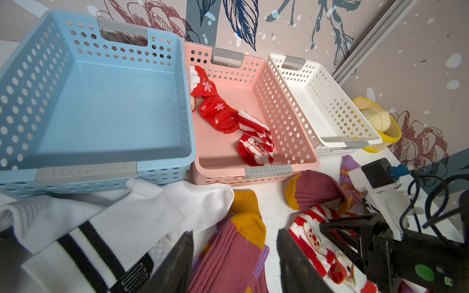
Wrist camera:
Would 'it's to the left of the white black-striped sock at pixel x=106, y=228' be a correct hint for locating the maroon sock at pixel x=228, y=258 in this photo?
no
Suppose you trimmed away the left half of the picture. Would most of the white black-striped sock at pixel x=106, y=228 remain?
no
